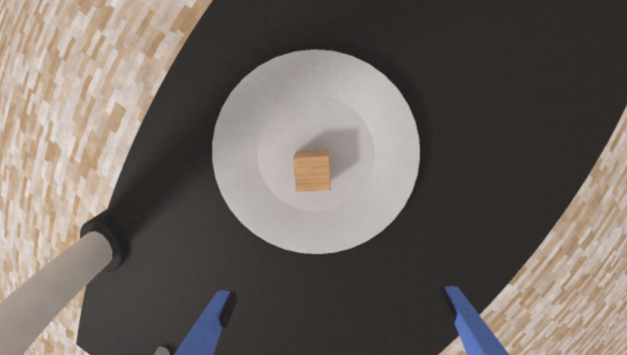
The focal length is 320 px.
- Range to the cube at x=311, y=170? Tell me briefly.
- 35.4 cm.
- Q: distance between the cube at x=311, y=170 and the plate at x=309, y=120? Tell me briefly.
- About 6.5 cm apart.
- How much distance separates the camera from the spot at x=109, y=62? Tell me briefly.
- Somewhere near 113.7 cm.
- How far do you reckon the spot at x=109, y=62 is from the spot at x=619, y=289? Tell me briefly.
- 327.8 cm or so.
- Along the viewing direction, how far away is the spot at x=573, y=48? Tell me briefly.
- The spot at x=573, y=48 sits about 33.4 cm away.
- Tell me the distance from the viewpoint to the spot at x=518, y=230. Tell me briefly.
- It's roughly 41.2 cm from the lens.
